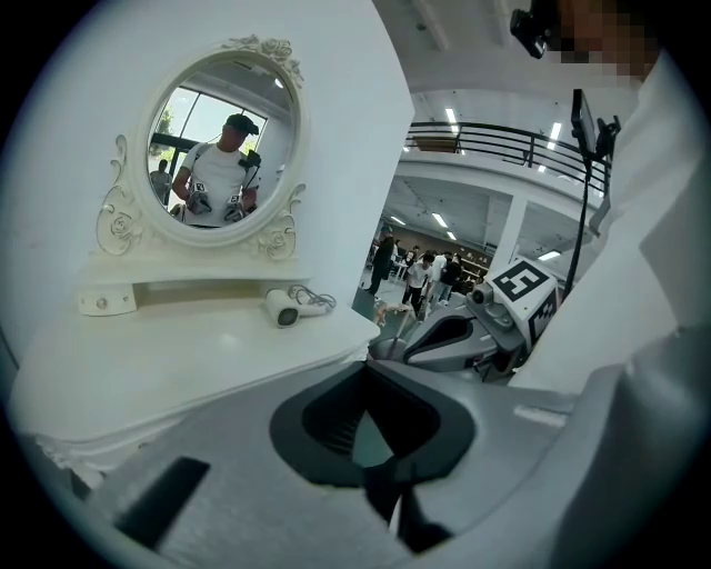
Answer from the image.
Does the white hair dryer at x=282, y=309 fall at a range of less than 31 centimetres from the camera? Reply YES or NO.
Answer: NO
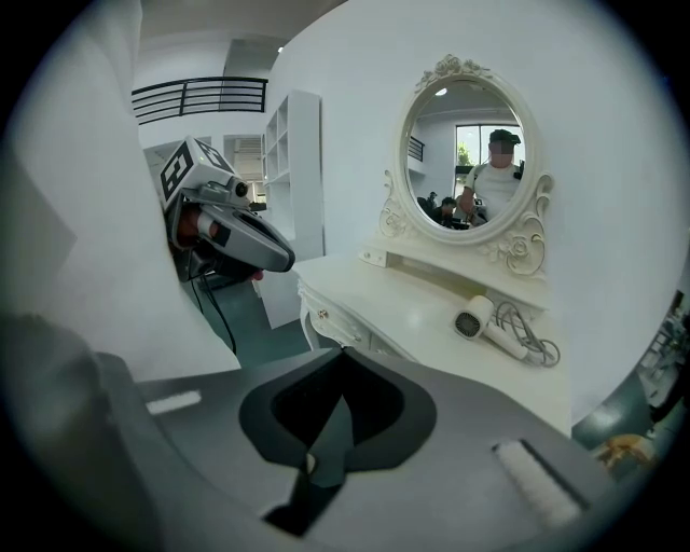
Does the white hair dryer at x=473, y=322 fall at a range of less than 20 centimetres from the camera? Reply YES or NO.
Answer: NO
